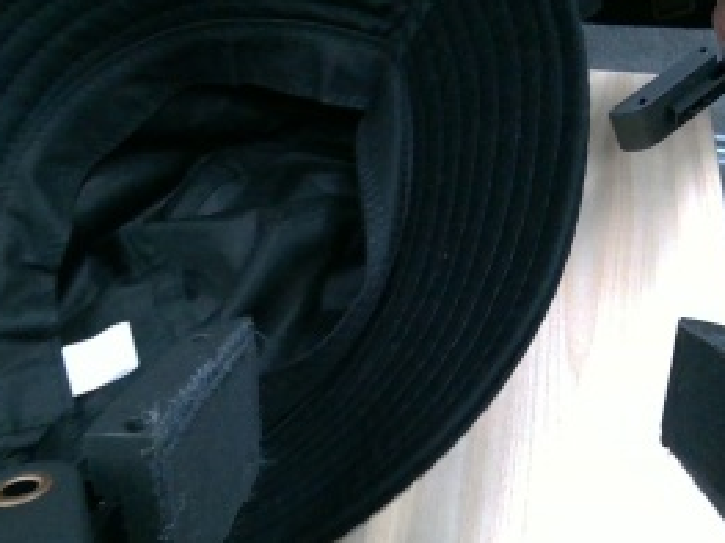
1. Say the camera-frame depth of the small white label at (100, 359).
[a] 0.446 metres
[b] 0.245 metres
b
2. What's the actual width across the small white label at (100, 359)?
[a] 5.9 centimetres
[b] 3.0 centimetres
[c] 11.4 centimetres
b
